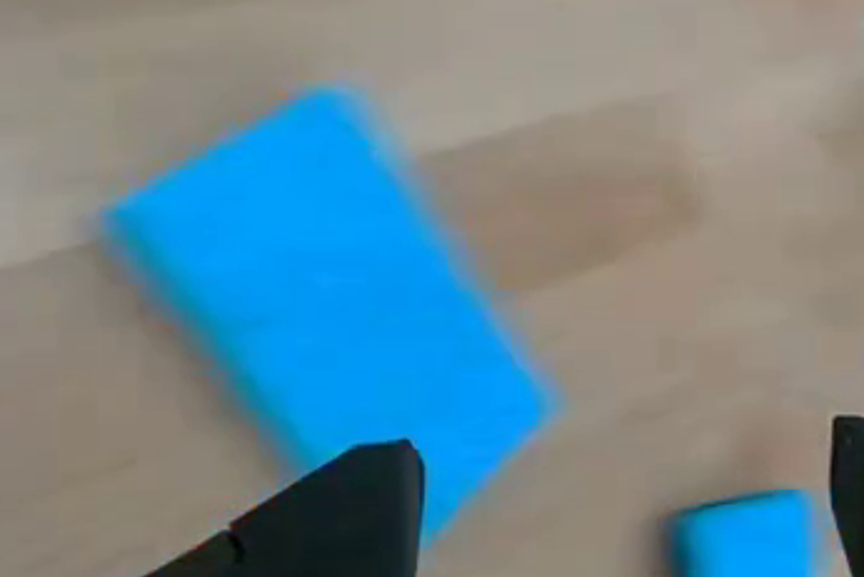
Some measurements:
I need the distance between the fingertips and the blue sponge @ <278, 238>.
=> 107 millimeters from the fingertips.
